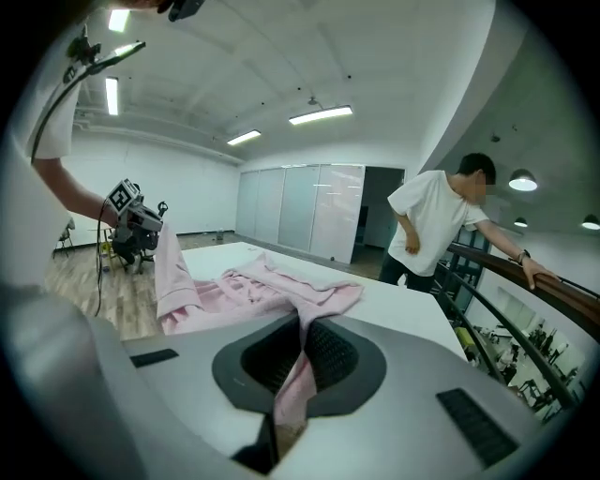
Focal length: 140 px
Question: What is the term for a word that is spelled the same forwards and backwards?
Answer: Such a word is called a palindrome.

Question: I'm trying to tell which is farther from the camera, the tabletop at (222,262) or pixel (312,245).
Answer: pixel (312,245)

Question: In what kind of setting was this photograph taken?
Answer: The photograph was taken indoors, in a bright room with white walls and ceiling lights.

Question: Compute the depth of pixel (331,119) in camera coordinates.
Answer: 2.71 m

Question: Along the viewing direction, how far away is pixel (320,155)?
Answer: 3.15 m

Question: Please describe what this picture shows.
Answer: A pink garment lies across a white table and between the jaws of a gripper, while a person in a white T-shirt stands by a railing and another person's arm is visible on the left with a device at the hand.

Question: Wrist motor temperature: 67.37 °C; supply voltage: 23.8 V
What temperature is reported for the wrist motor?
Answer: 67.37 °C

